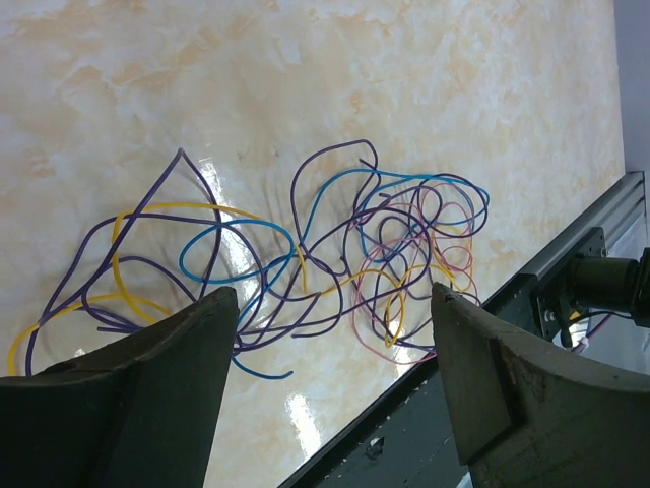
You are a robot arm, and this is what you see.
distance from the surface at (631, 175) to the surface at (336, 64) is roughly 25 in
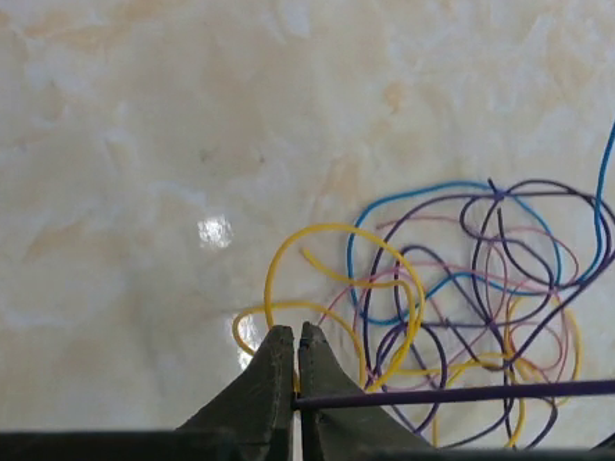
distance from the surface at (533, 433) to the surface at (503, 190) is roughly 5 in
